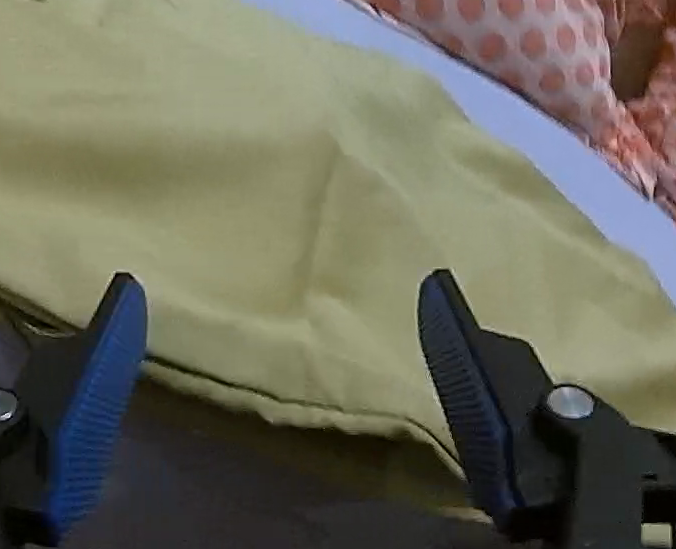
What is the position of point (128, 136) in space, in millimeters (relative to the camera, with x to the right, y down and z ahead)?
(-62, -39, 170)

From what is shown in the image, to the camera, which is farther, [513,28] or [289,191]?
[513,28]

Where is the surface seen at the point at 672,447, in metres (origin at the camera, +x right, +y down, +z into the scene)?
(0.048, 0.027, 0.077)

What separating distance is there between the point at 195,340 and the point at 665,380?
0.298 meters

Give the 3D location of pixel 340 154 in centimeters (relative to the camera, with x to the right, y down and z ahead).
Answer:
(0.1, -4.8, 24.3)

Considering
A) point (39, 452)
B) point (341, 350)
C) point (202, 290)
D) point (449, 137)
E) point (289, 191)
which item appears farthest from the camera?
point (449, 137)

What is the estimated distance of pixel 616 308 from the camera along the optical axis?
351 mm

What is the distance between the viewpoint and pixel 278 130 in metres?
0.218

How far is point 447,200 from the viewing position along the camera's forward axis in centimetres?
31.6

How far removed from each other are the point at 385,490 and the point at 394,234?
12.2 cm

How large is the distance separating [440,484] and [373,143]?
166 millimetres

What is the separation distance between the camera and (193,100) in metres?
0.199

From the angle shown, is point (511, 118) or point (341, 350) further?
point (511, 118)

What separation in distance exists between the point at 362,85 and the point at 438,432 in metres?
0.193

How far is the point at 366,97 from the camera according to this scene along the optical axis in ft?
0.957

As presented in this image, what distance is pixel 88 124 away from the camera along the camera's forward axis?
162 mm

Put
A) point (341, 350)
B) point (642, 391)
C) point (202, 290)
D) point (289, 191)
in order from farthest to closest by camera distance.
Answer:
1. point (642, 391)
2. point (289, 191)
3. point (341, 350)
4. point (202, 290)

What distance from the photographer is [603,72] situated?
555mm

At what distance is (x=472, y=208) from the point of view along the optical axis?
0.328 metres

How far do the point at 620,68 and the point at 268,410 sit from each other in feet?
2.274

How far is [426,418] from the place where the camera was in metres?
0.167

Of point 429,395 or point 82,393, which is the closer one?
point 82,393

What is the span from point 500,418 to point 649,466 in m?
0.023
